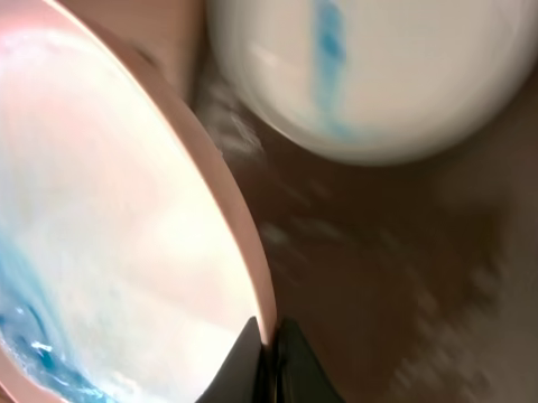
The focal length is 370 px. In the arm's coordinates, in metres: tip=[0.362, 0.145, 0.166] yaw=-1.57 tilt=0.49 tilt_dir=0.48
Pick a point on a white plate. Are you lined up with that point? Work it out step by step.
White plate: pixel (85, 225)
Where the gripper would land: (329, 249)
Offset right in the picture ≈ -0.082 m
Offset up in the picture ≈ 0.024 m
Picture right, in the arm's axes = (cos(yaw), sin(yaw)) = (cos(-1.57), sin(-1.57)) = (0.001, -1.000)
Picture up, in the arm's axes = (-sin(yaw), cos(yaw)) = (1.000, 0.001)
Move = offset right · picture right + offset up · picture up = -0.082 · (0.001, -1.000) + 0.024 · (1.000, 0.001) = (0.024, 0.082) m
Target = tip + move = (0.362, 0.145) + (0.024, 0.082) = (0.386, 0.227) m
Length of the move = √(0.024² + 0.082²) = 0.085 m
Lined up (within 0.02 m)? 0.085 ≥ 0.02, so no
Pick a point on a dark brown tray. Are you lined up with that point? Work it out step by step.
Dark brown tray: pixel (443, 247)
Where the gripper would land: (329, 249)
Offset right in the picture ≈ 0.076 m
Offset up in the picture ≈ 0.004 m
Picture right, in the arm's axes = (cos(yaw), sin(yaw)) = (cos(-1.57), sin(-1.57)) = (0.001, -1.000)
Picture up, in the arm's axes = (-sin(yaw), cos(yaw)) = (1.000, 0.001)
Move = offset right · picture right + offset up · picture up = 0.076 · (0.001, -1.000) + 0.004 · (1.000, 0.001) = (0.004, -0.076) m
Target = tip + move = (0.362, 0.145) + (0.004, -0.076) = (0.366, 0.069) m
Length of the move = √(0.004² + (-0.076)²) = 0.076 m
Lined up (within 0.02 m)? 0.076 ≥ 0.02, so no
